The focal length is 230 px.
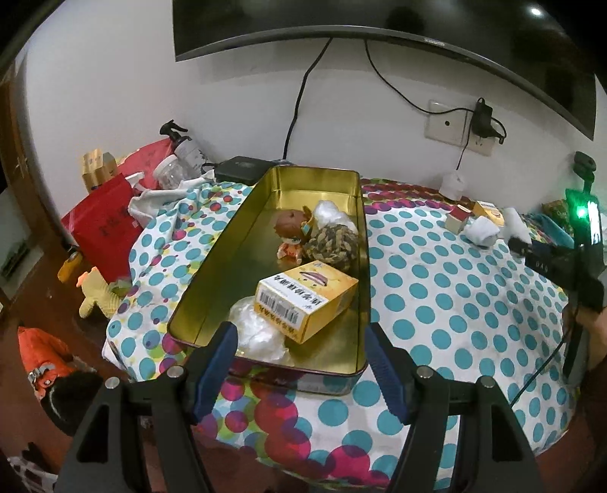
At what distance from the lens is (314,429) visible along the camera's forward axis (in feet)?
0.492

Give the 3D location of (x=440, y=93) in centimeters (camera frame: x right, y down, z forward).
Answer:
(28.3, -33.6, 31.0)

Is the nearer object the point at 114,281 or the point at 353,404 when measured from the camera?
the point at 353,404

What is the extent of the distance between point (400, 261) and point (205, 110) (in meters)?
0.546

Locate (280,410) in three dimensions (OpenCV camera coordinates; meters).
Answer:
(-0.015, 0.122, 0.163)

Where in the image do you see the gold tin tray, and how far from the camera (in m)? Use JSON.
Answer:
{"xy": [315, 178], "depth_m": 0.392}

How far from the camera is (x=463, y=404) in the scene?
0.182 feet

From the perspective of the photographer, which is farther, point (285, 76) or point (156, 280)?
point (285, 76)

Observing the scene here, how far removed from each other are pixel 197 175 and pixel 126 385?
1.676ft

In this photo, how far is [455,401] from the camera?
5.7 centimetres

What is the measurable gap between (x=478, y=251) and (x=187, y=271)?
1.439 feet

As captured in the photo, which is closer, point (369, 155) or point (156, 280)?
point (156, 280)

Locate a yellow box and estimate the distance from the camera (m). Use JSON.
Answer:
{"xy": [307, 300], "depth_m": 0.170}

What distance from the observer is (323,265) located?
22.9 cm

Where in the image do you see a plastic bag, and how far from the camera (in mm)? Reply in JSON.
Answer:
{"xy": [258, 334], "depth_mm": 174}

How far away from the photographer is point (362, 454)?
0.428ft

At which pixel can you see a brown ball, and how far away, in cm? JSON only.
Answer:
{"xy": [334, 243], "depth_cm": 23.5}

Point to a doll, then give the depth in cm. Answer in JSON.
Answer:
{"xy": [290, 231], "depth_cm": 24.7}

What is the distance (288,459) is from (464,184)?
0.538m

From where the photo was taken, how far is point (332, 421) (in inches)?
6.07

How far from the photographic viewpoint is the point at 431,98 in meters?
0.325

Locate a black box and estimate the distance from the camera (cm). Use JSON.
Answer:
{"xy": [239, 169], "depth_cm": 46.2}

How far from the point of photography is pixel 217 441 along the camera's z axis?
0.463 ft
